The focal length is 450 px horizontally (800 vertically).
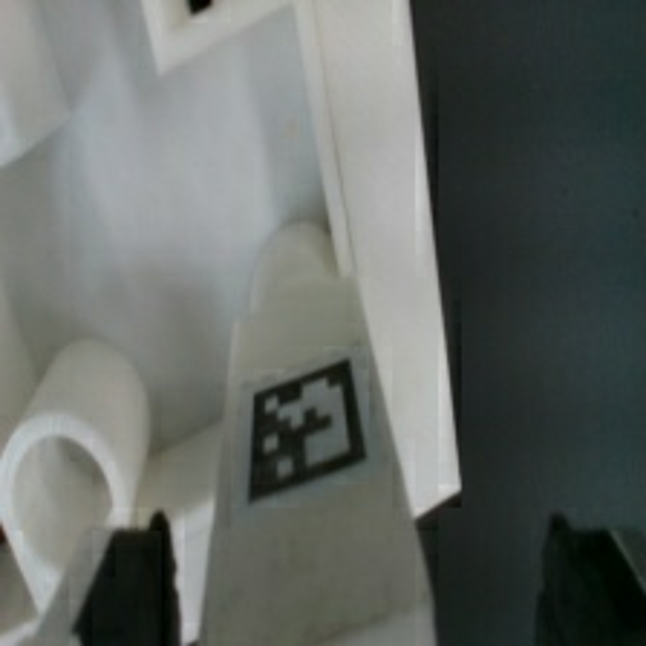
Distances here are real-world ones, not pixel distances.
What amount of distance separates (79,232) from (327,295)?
7.7cm

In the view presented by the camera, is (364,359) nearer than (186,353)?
Yes

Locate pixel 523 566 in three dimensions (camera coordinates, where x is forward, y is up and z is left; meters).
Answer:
(0.183, -0.056, -0.078)

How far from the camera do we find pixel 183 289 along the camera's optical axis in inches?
5.50

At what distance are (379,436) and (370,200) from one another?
4.7 cm

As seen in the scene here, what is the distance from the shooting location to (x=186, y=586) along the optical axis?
0.435 feet

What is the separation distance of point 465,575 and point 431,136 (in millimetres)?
101

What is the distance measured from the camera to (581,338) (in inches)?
6.35

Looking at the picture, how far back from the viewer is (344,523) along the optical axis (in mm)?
67

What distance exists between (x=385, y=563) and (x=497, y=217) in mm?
104

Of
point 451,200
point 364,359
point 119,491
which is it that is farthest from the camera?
point 451,200

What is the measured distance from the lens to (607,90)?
141 millimetres

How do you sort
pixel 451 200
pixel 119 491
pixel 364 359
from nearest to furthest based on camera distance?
pixel 364 359 → pixel 119 491 → pixel 451 200

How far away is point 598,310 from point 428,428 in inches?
2.93

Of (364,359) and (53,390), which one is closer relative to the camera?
(364,359)

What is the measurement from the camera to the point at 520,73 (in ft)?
0.449

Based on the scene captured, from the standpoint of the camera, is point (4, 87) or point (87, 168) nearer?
point (4, 87)

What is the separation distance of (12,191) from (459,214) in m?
0.132

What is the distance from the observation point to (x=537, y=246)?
0.495ft

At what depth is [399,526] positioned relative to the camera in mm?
64

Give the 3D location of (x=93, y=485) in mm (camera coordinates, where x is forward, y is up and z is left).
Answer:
(148, -31, 76)

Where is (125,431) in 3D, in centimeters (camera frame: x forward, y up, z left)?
(13.0, -1.8, 5.7)

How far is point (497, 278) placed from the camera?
0.152 m
